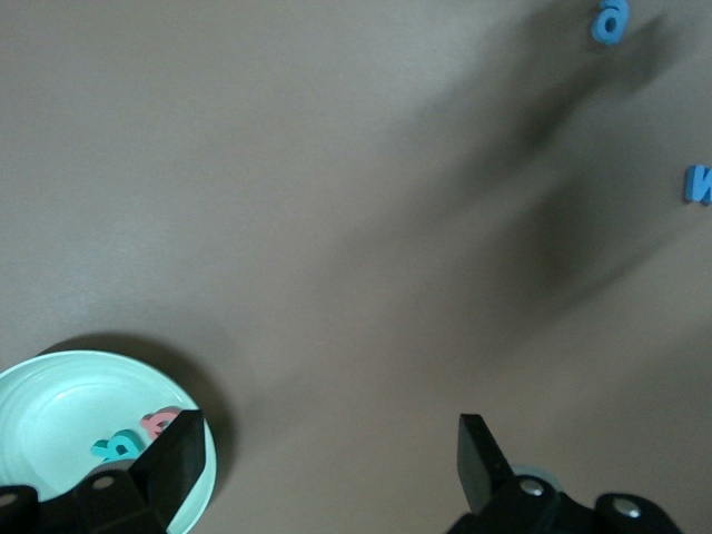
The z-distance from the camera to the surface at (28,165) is 32.4 cm.
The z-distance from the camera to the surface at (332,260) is 36.6 cm.
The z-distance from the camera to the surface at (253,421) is 38.4 cm.
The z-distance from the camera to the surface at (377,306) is 37.8 cm.
